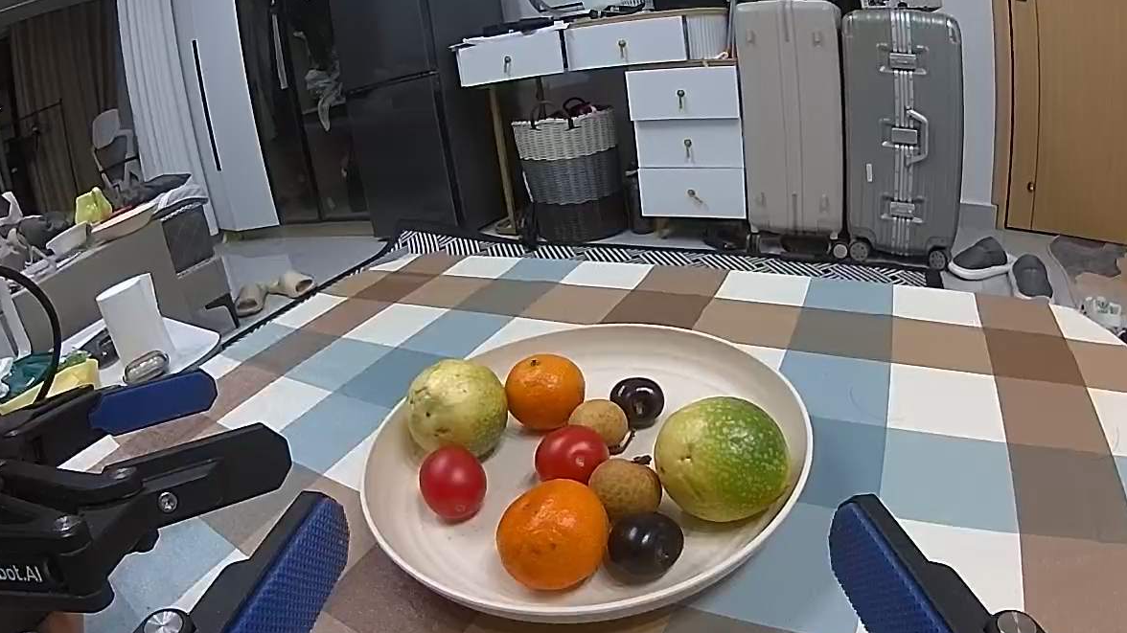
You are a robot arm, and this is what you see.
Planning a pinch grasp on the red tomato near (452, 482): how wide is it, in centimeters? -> ~3.1 centimeters
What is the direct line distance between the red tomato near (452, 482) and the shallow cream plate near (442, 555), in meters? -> ~0.031 meters
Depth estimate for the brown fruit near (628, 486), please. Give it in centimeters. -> ~21.8 centimeters
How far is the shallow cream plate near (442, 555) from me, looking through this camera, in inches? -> ~8.8 inches
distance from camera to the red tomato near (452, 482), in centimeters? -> ~23.4 centimeters
